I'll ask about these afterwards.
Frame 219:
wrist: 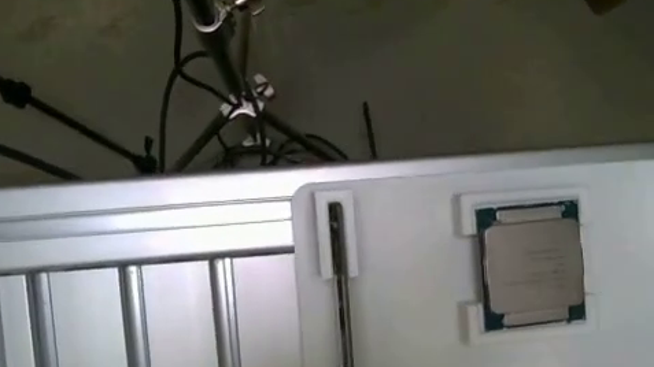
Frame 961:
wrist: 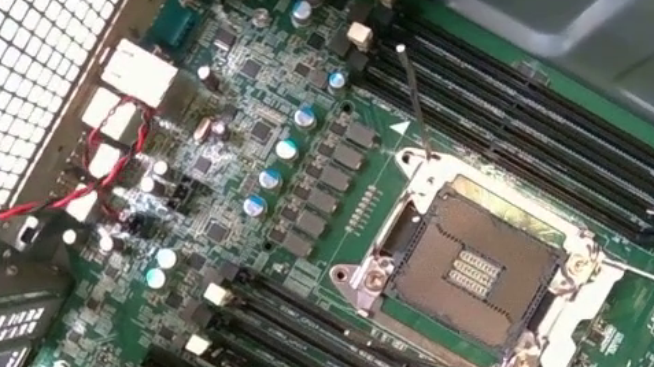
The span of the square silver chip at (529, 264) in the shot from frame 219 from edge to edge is 4.4cm.
